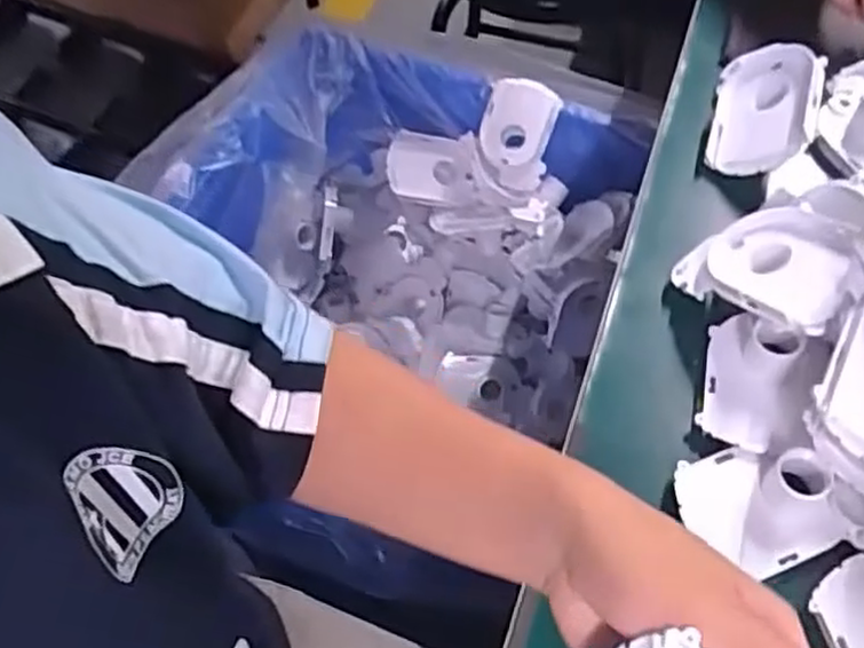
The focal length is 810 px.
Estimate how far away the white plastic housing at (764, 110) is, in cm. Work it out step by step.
Opposite edges: (764, 46), (764, 176)
Real size ≈ 8.1 cm
Size in the image = 176 - 46 = 130 px
Depth = focal length * real size / size in the image = 810 * 8.1 / 130 = 50.5 cm
